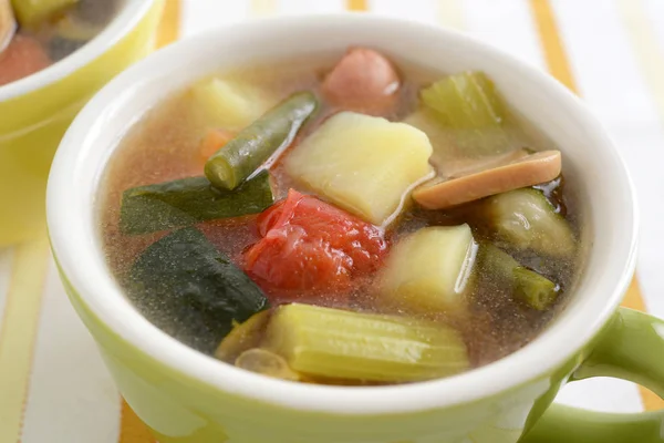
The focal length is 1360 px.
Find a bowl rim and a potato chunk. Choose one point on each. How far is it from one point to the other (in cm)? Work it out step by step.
Bowl rim: at (309, 394), depth: about 22.5 cm
Potato chunk: at (362, 163), depth: about 27.8 cm
Offset across the image: about 4.2 cm
Depth offset = 27.8 - 22.5 = 5.3 cm
Straight-line distance = sqrt(offset across the image^2 + depth offset^2) = sqrt(4.2^2 + 5.3^2) = 6.8 cm
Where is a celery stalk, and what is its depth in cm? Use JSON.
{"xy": [363, 344], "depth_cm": 24.3}
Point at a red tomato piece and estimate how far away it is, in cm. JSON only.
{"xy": [311, 249], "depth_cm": 26.0}
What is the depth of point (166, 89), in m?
0.300
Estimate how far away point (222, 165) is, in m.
0.278
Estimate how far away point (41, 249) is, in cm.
32.6
